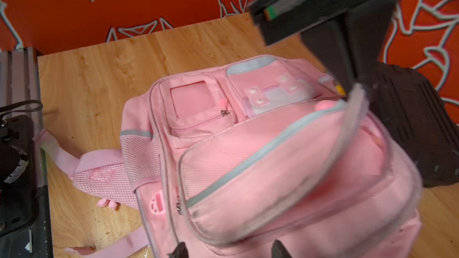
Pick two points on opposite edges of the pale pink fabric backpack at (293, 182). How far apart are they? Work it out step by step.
Physical size ≈ 41.1 cm
Endpoints: (74, 184), (421, 182)
Size in pixels = sqrt((421 - 74)^2 + (184 - 182)^2) = 347 px
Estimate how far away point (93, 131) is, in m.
0.332
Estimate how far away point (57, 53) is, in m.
0.426
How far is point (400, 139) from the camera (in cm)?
29.9
